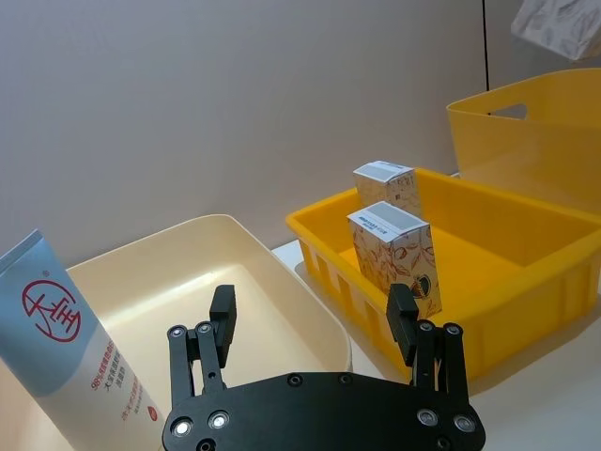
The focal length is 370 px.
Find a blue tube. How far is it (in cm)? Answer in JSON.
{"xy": [66, 343], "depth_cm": 19.5}
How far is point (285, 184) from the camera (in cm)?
49.6
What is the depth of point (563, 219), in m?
0.282
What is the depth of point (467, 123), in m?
0.452
